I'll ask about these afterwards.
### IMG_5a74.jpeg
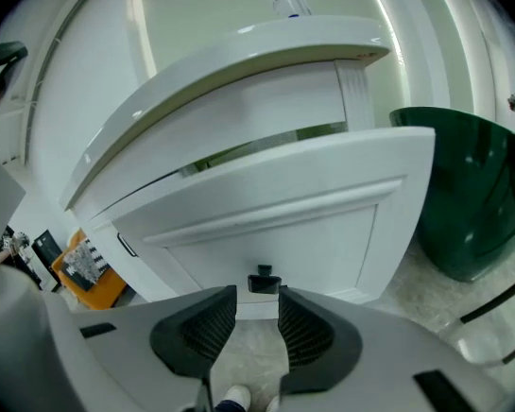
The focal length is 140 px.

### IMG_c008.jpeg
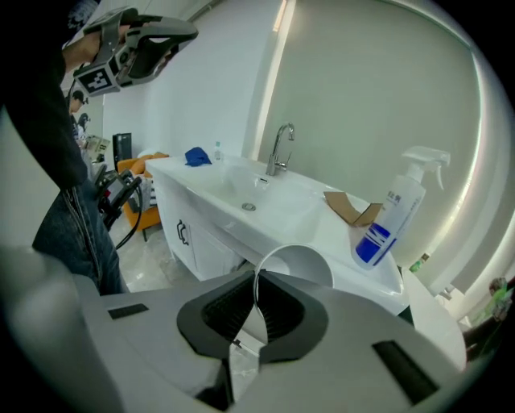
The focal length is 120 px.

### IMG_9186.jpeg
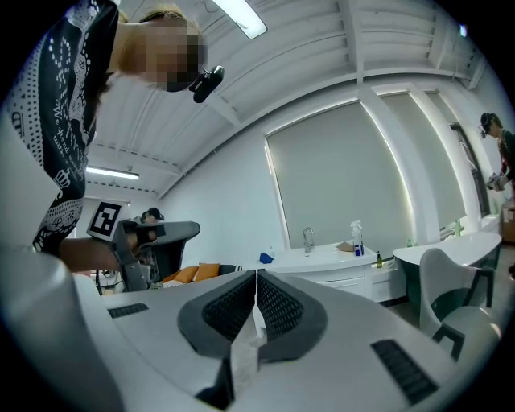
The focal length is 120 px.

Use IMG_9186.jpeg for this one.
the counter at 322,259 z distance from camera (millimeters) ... 975
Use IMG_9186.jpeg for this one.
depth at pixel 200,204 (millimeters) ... 2180
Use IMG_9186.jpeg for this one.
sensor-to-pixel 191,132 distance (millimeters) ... 1704
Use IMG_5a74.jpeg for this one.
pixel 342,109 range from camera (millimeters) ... 166
